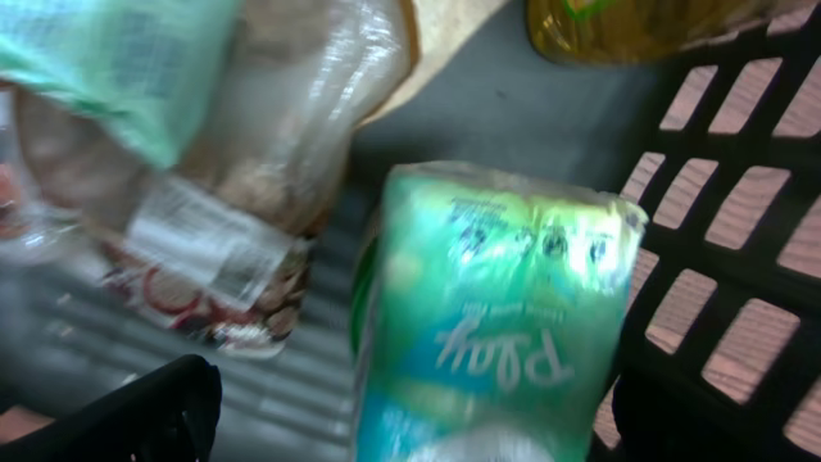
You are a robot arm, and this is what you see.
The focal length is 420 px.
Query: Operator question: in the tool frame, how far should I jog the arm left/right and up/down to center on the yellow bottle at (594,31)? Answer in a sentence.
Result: To center the yellow bottle at (594,31) on the tool axis, the gripper moves 2.5in right and 2.8in up.
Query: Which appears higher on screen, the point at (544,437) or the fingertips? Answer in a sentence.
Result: In the 2D image, the fingertips appear higher than the point at (544,437).
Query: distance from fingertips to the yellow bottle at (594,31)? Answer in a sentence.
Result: The yellow bottle at (594,31) is located 5.1in from the end effector's fingertips.
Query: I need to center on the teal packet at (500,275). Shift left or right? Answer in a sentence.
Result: To bring the tool in line with the teal packet at (500,275), nudge it right.
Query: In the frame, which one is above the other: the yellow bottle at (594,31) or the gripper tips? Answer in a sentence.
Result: The yellow bottle at (594,31) appears above the gripper tips in the frame.
